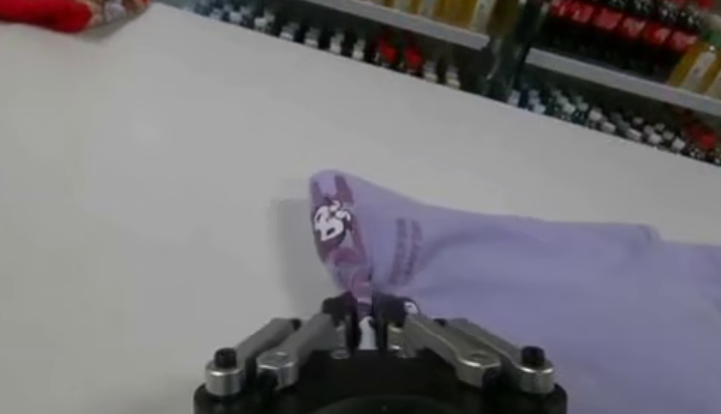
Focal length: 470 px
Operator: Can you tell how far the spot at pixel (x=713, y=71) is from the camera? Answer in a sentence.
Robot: The depth is 1.318 m.
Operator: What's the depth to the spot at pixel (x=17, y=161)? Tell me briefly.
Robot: About 0.266 m.
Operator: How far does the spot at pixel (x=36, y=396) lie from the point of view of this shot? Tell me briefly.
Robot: Roughly 0.170 m.
